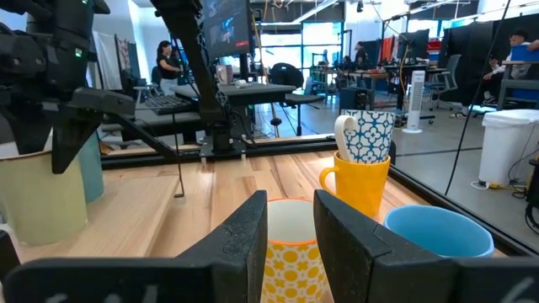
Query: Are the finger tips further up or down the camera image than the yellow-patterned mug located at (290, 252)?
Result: Up
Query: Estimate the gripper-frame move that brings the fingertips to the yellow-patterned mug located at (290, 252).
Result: 0.8 centimeters to the right / 10.5 centimeters down / 9.2 centimeters forward
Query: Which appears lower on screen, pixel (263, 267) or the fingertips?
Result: Pixel (263, 267)
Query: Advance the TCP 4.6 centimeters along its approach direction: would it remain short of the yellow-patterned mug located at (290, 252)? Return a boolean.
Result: True
